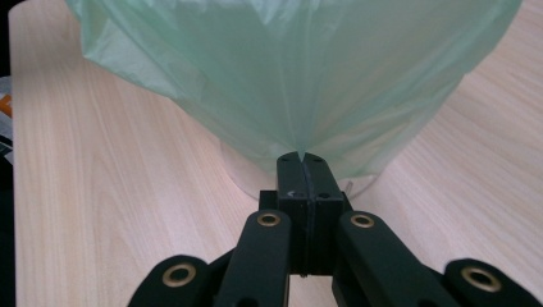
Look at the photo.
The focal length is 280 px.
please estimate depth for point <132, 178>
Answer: The estimated depth of point <132, 178> from the camera is 227 mm.
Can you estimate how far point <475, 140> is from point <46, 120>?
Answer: Point <46, 120> and point <475, 140> sit about 385 mm from each other.
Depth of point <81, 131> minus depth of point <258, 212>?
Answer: The depth of point <81, 131> exceeds that of point <258, 212> by 184 mm.
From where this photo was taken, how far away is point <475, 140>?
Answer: The distance from the camera to point <475, 140> is 213 mm.
